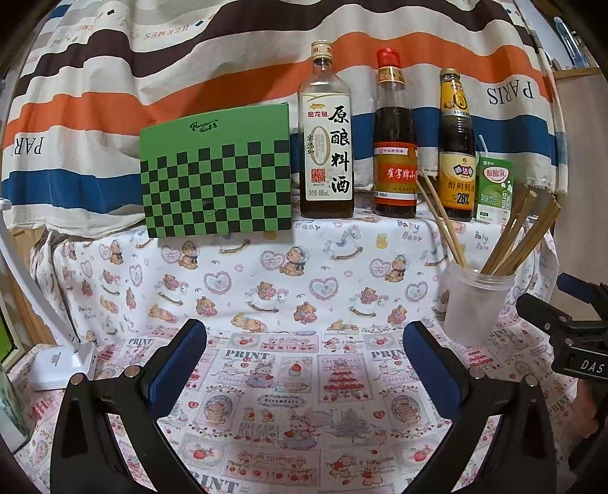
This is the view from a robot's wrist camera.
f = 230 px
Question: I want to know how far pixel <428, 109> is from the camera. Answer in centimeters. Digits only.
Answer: 26.1

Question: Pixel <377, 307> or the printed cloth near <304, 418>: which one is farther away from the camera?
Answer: pixel <377, 307>

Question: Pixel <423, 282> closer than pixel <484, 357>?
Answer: No.

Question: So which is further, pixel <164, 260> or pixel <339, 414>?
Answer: pixel <164, 260>

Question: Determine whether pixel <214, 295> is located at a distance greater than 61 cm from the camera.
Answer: No.

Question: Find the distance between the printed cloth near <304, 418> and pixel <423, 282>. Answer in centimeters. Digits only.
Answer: 22.8

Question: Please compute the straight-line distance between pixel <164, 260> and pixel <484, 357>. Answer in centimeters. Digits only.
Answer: 42.3

